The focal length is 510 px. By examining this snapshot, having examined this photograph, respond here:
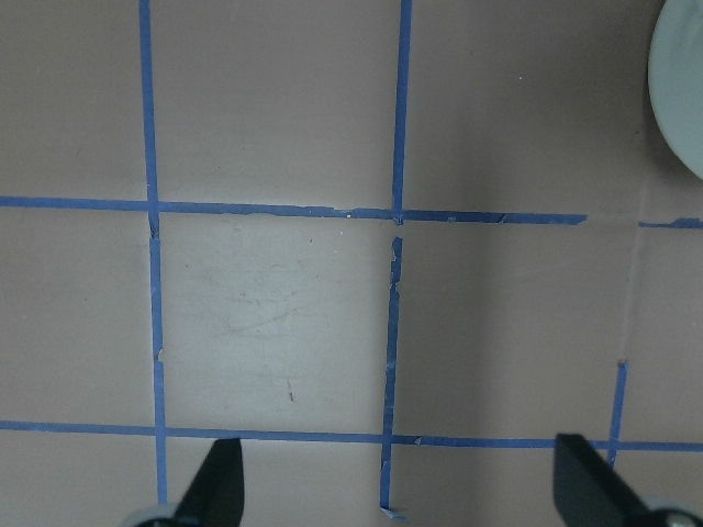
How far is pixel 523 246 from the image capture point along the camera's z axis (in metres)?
0.506

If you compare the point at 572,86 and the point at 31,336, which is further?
the point at 31,336

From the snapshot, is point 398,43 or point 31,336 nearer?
point 398,43

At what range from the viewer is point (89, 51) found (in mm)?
477

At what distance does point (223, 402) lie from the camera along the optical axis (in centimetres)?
54.2

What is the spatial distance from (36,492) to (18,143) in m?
0.381

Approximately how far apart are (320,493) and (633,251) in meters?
0.416

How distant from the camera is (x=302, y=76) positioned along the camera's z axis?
47.9cm

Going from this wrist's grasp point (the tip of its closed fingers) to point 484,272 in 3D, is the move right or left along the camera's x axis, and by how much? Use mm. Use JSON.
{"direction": "right", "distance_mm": 118}

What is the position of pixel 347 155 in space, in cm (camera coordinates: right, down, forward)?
(-0.8, -10.4, 49.3)

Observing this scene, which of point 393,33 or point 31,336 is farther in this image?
point 31,336

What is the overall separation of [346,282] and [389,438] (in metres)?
0.178

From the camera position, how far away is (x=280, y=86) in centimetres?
48.1

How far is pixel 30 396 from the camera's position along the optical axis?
1.780 ft

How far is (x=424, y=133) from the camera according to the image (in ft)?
1.601

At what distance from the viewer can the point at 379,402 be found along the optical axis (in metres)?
0.540

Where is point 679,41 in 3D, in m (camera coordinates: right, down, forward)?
(0.292, -0.200, 0.456)

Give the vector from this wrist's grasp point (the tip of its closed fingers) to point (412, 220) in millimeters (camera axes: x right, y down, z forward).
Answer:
(44, -101, 343)

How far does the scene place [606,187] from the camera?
0.495 meters

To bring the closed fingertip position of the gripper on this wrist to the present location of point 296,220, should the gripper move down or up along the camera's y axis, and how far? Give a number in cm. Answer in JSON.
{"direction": "up", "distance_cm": 10.1}

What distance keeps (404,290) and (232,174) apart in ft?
0.678

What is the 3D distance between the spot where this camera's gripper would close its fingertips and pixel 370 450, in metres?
0.416

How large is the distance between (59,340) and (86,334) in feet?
0.097

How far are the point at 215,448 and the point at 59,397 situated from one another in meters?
0.499

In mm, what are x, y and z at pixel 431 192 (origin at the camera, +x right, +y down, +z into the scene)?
(73, -69, 499)
